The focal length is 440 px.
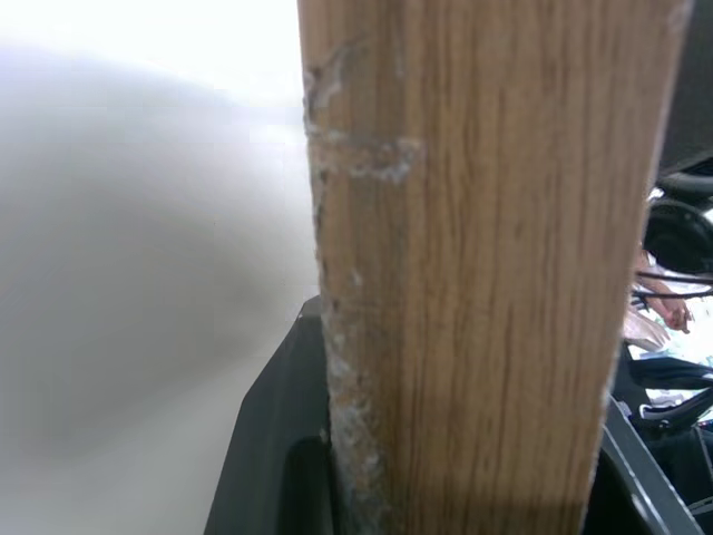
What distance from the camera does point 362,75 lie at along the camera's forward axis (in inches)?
1.89

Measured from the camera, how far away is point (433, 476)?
6.0 cm

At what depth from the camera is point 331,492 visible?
0.211ft

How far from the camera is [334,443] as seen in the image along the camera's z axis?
0.202 feet

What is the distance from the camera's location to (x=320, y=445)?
2.41 inches

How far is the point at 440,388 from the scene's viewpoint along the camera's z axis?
2.25 inches

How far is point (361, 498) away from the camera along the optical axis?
0.202ft

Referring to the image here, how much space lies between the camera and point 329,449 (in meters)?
0.062

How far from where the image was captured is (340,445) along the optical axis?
0.061m
